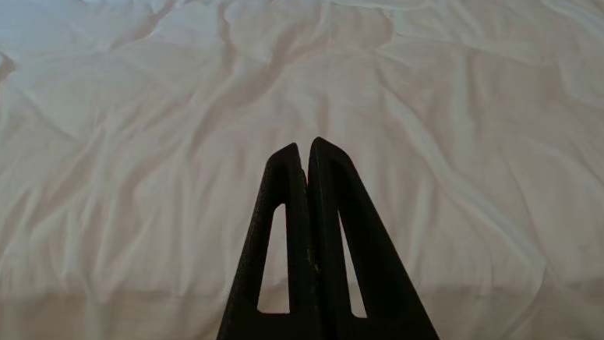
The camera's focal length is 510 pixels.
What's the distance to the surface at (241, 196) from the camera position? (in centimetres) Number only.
40.6
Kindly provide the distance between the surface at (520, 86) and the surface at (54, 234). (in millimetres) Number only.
464
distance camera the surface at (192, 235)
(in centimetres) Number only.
38.9
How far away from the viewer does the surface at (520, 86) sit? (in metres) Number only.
0.533
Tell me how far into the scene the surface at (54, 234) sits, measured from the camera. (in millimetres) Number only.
384
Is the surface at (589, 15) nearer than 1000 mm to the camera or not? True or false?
True
